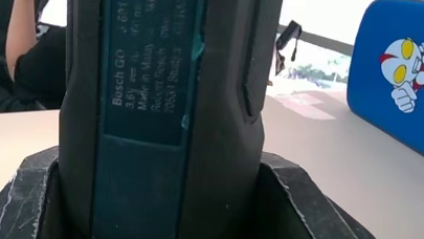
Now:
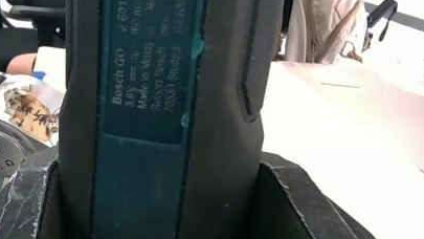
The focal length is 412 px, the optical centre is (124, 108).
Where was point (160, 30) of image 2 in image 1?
moved
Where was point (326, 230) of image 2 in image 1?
on the gripper
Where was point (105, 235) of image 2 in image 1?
on the gripper
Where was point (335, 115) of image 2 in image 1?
hidden
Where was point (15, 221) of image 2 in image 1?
on the gripper
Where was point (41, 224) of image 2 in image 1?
on the gripper
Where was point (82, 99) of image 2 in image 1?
on the gripper
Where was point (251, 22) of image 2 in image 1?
on the gripper
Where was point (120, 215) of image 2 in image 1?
on the gripper
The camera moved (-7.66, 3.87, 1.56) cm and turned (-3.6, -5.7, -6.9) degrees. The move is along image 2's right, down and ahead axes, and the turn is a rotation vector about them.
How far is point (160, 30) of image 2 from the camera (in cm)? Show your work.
Same point in image 1: it moved, so can't triangulate
Estimated depth: about 5.9 cm
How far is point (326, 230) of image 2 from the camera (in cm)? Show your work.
Same point in image 1: it moves with the camera, so can't triangulate
Estimated depth: about 6.0 cm
